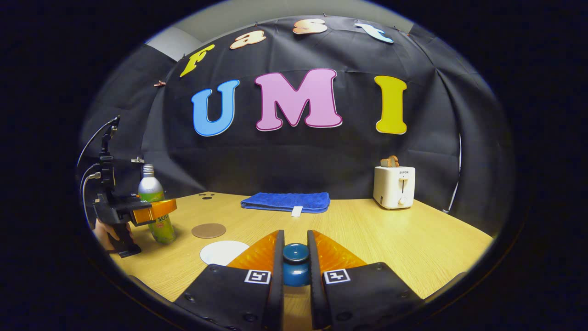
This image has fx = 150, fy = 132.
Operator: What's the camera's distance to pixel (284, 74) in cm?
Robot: 57.0
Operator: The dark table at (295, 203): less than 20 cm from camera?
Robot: not in the image
